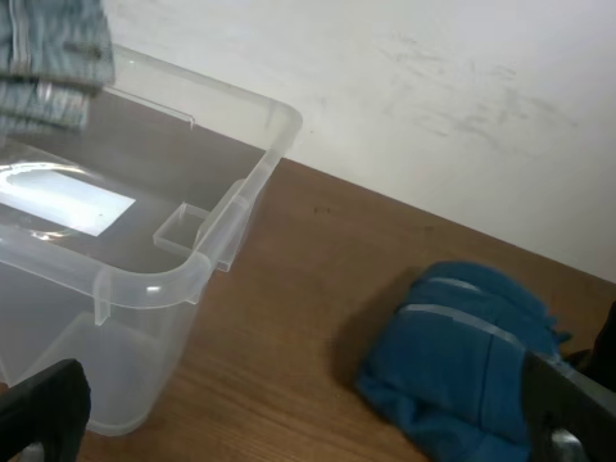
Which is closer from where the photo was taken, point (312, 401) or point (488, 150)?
point (312, 401)

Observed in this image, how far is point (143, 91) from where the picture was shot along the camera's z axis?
0.37 meters

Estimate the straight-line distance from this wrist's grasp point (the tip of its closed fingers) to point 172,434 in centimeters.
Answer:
18.4

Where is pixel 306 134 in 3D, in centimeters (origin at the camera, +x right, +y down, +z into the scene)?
(-0.4, -14.3, 61.4)

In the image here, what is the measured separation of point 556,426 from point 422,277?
33.0cm

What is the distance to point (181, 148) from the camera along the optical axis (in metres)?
0.40

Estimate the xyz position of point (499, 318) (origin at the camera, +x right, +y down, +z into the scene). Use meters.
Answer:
(0.149, 0.069, 0.332)

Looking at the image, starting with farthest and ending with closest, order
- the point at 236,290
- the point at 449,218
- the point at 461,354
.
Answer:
the point at 449,218 > the point at 236,290 > the point at 461,354

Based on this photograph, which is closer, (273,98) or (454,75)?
(454,75)

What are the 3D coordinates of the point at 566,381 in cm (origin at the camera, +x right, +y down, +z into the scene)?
(4.5, 2.6, 7.5)

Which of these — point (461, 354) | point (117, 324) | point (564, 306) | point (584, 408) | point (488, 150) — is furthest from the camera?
point (488, 150)

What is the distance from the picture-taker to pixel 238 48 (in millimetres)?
571

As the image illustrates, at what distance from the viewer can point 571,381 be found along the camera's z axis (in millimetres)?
74

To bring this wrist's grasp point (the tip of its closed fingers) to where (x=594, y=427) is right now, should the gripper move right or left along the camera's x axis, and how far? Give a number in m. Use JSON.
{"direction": "right", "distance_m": 0.051}

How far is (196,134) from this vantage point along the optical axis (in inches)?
15.07

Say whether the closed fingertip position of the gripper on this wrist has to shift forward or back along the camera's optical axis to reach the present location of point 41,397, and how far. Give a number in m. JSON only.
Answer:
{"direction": "back", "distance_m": 0.021}

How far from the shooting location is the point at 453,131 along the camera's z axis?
0.58 metres

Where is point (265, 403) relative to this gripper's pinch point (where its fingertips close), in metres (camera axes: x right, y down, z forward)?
(-0.024, 0.081, 0.183)

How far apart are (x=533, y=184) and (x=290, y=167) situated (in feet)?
1.12

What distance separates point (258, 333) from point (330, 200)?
0.892 feet

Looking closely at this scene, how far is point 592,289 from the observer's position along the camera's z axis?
0.60 metres

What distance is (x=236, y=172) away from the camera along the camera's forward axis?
397 millimetres

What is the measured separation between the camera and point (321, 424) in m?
0.28

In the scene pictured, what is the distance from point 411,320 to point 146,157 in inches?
11.48

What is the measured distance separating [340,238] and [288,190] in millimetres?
104

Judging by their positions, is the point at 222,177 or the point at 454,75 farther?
the point at 454,75

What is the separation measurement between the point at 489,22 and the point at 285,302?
42.1 centimetres
